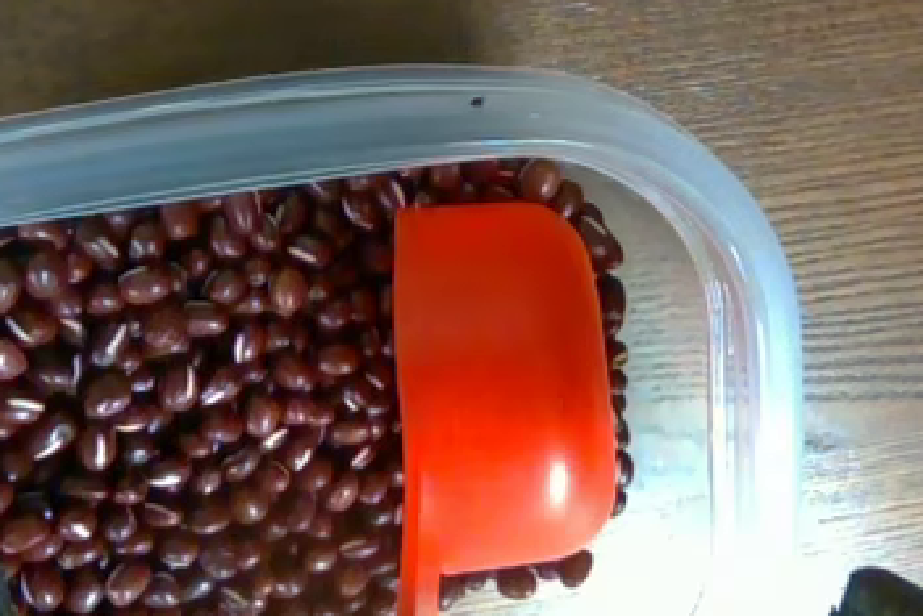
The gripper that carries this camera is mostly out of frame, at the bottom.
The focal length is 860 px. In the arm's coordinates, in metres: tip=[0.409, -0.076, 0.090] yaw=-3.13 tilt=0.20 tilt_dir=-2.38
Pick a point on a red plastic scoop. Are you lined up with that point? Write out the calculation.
Red plastic scoop: at (503, 388)
Going straight down, the gripper lands at: (387, 405)
Error right in the picture ≈ 0.015 m
Error up in the picture ≈ 0.011 m
Picture right, in the arm's axes = (cos(yaw), sin(yaw)) = (cos(-3.13), sin(-3.13)) = (-1.000, -0.012)
Picture up, in the arm's axes = (-sin(yaw), cos(yaw)) = (0.012, -1.000)
Move = error right × picture right + error up × picture up = 0.015 × (-1.000, -0.012) + 0.011 × (0.012, -1.000) = (-0.015, -0.011) m
New position = tip + move = (0.409, -0.076) + (-0.015, -0.011) = (0.394, -0.087) m
Length of the move = √((-0.015)² + (-0.011)²) = 0.019 m
Lined up (within 0.02 m)? 0.019 < 0.02, so yes
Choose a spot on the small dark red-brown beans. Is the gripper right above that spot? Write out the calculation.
Small dark red-brown beans: at (98, 425)
Going straight down, the gripper lands at: (387, 405)
Error right in the picture ≈ -0.045 m
Error up in the picture ≈ 0.003 m
Picture right, in the arm's axes = (cos(yaw), sin(yaw)) = (cos(-3.13), sin(-3.13)) = (-1.000, -0.012)
Picture up, in the arm's axes = (-sin(yaw), cos(yaw)) = (0.012, -1.000)
Move = error right × picture right + error up × picture up = -0.045 × (-1.000, -0.012) + 0.003 × (0.012, -1.000) = (0.045, -0.002) m
New position = tip + move = (0.409, -0.076) + (0.045, -0.002) = (0.454, -0.078) m
Length of the move = √(0.045² + (-0.002)²) = 0.045 m
Lined up (within 0.02 m)? 0.045 ≥ 0.02, so no
